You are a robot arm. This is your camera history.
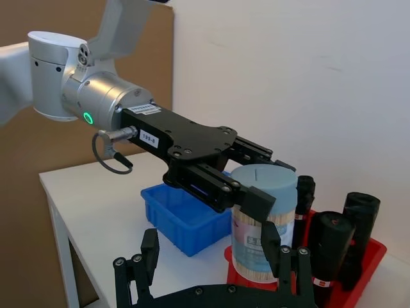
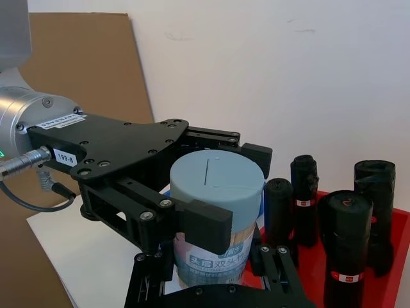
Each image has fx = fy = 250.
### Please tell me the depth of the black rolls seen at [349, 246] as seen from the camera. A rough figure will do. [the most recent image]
It's roughly 0.27 meters from the lens.

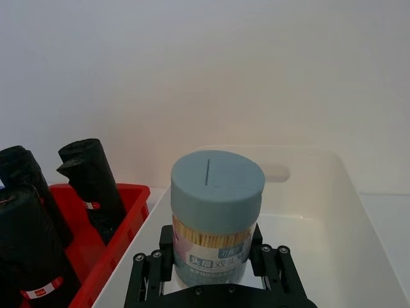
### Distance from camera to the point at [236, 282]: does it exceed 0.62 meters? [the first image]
no

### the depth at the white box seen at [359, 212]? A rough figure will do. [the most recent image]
0.23 meters or so.

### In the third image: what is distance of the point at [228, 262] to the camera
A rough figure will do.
I'd say 0.12 meters.

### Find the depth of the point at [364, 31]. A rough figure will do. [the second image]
It's roughly 0.41 meters from the lens.

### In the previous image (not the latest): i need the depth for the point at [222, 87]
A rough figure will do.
Roughly 0.66 meters from the viewpoint.

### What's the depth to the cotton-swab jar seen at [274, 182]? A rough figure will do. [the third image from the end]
Roughly 0.17 meters from the viewpoint.

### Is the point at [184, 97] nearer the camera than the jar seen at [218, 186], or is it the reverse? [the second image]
The jar seen at [218, 186] is closer to the camera.

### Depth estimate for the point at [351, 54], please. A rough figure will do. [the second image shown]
Looks like 0.43 meters.

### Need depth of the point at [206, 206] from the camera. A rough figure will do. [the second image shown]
Somewhere near 0.10 meters.

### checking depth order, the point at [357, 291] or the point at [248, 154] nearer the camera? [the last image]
The point at [357, 291] is closer to the camera.

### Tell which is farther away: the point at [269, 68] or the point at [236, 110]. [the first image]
The point at [236, 110] is further.

